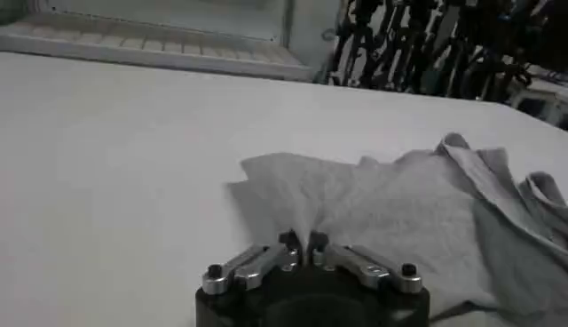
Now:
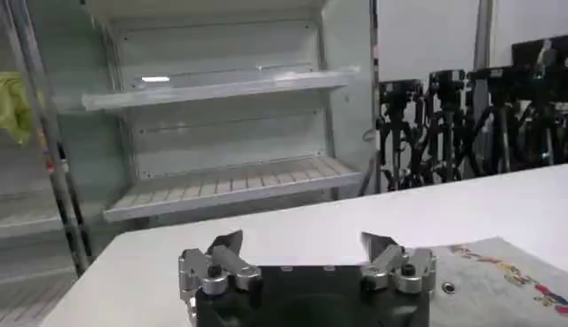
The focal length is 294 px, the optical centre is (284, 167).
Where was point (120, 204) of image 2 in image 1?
[6, 30]
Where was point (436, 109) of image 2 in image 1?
[403, 24]
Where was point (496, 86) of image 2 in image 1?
[465, 19]
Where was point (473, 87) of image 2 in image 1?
[444, 13]
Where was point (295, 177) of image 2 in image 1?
[239, 55]
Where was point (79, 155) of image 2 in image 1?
out of view
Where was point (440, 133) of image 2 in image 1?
[399, 50]
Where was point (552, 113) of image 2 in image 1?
[499, 61]
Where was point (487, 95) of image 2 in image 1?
[453, 26]
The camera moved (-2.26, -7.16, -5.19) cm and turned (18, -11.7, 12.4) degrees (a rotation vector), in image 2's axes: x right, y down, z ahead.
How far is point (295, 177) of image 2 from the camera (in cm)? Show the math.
Match in image 1: (239, 55)
Lens distortion: small
Corrected for the turn = (239, 55) rotated by (-18, 11.7, -12.4) degrees = (289, 158)
Shift in y = 158 − 177 = -19 px
Pixels from centre = 158 − 167 = -9 px
Depth = (focal length × move down − pixels from centre × move ahead) ÷ shift = (294 × (-7.16) − (-9) × (-5.19)) ÷ (-19) = (-2105.04 − 46.71) ÷ (-19) = -2151.75 ÷ (-19) = 113.2 cm
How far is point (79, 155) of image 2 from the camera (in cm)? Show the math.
Match in image 1: out of view, so can't triangulate
Depth ≈ 89.8 cm
